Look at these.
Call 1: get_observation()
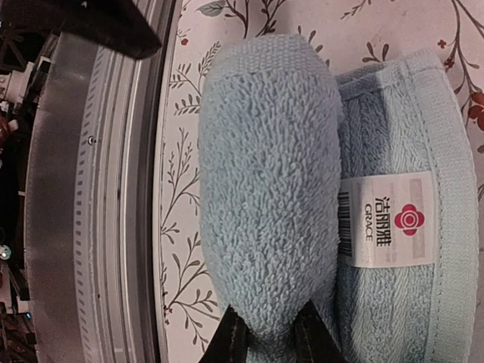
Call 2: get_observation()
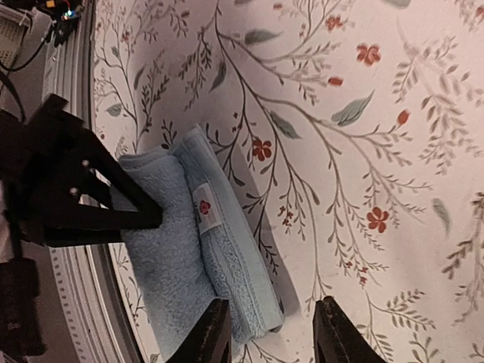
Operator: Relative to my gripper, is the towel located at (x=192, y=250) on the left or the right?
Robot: left
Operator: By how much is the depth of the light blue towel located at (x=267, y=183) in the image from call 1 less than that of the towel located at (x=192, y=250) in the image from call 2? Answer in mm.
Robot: 102 millimeters
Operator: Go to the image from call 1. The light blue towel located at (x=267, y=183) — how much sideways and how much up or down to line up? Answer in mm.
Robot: left by 2 millimeters, then up by 51 millimeters
